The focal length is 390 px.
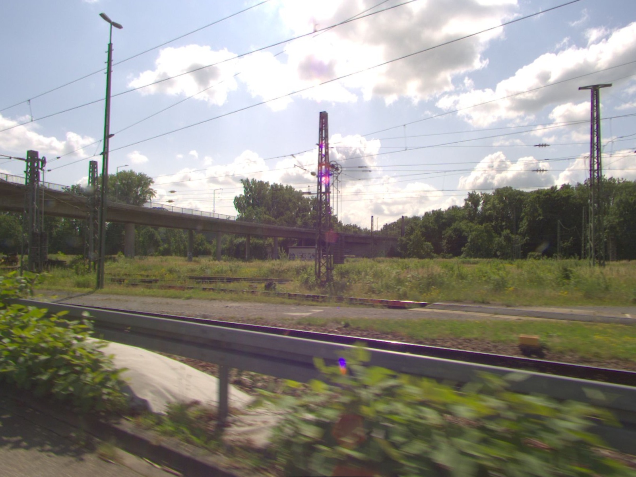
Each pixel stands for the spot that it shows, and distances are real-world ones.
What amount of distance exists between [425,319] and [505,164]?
1566 centimetres

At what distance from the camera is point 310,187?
2473cm

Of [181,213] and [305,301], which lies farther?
[181,213]

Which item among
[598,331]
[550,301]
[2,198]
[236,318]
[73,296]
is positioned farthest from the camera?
[2,198]

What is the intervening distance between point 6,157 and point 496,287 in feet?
80.6

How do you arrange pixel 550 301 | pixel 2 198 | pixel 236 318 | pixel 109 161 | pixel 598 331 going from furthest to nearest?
pixel 2 198 → pixel 109 161 → pixel 550 301 → pixel 236 318 → pixel 598 331

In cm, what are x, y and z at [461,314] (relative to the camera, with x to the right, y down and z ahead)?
(413, 210, 1105)

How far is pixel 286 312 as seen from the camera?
11.4 metres

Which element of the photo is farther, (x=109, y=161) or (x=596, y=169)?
(x=596, y=169)

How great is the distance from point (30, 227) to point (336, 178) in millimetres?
16795

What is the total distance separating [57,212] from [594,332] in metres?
64.8

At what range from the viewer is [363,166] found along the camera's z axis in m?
20.3

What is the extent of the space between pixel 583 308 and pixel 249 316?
11216 millimetres

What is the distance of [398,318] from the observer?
9.92 m

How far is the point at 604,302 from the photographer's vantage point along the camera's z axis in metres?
13.9

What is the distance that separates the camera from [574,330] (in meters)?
8.37

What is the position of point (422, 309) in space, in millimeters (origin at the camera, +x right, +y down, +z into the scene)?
(3271, 2136, 12075)

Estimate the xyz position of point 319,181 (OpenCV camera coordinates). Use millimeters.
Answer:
(117, -2979, 21358)

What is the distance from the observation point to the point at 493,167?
2321cm

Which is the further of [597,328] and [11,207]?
[11,207]

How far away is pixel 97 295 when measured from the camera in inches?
604

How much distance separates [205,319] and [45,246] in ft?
53.9

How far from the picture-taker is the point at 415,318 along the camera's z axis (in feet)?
32.1
